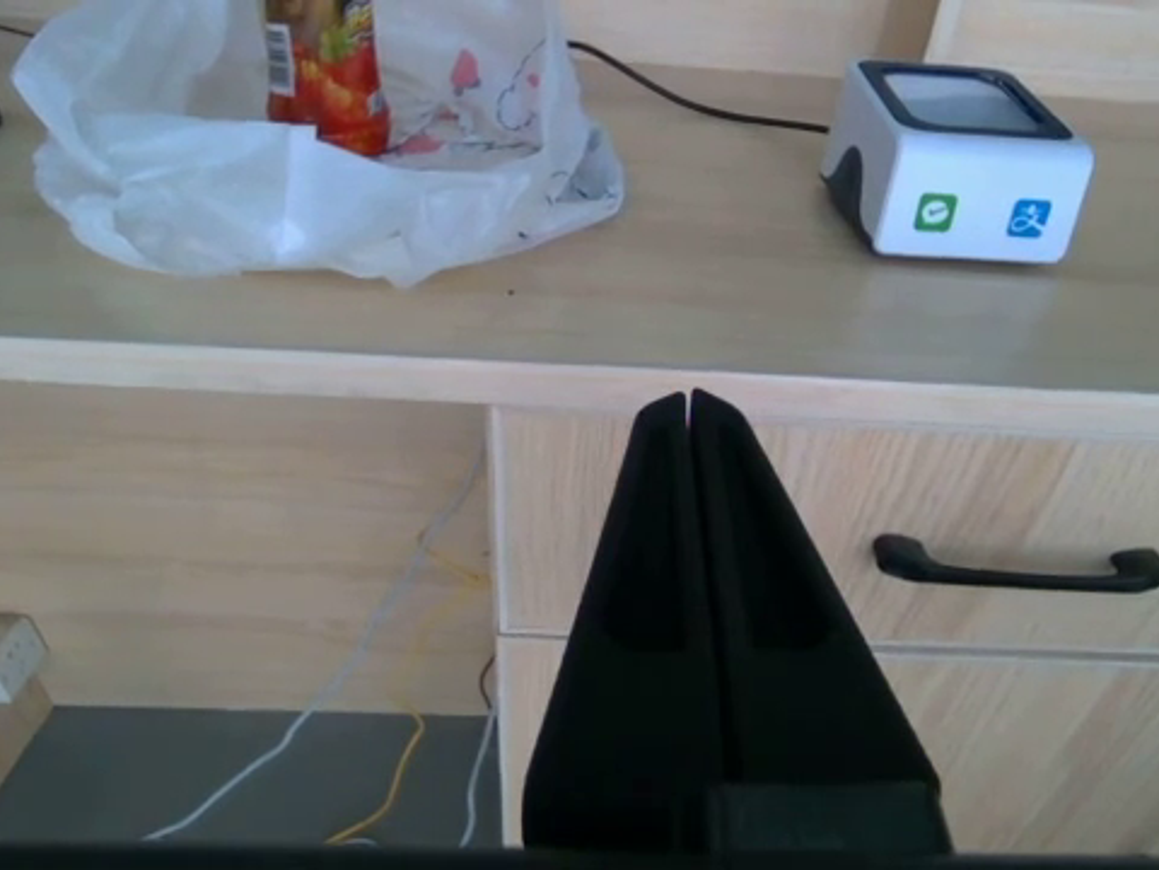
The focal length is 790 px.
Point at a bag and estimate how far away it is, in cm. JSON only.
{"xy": [194, 189], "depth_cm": 23.9}
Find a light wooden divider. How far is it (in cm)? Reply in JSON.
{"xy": [189, 523], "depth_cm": 93.9}
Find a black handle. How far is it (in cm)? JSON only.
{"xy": [1145, 571], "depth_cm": 34.8}
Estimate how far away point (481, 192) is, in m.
0.263
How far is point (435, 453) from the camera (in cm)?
86.9
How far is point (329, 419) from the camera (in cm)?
85.1
